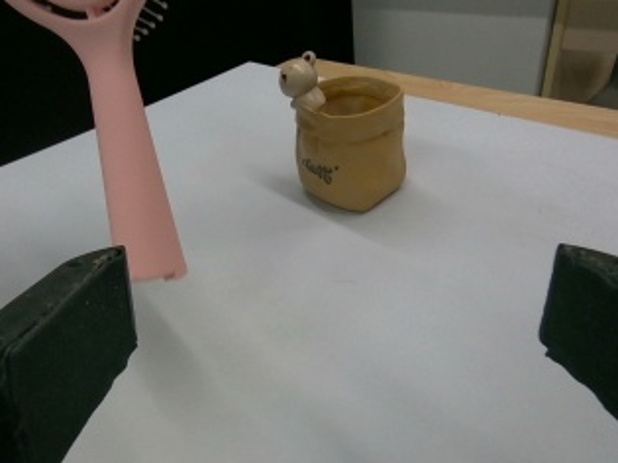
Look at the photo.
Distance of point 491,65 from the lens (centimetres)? about 139.1 cm
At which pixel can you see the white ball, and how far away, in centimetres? I can't find the white ball in this picture.
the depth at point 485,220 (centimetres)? about 28.9 cm
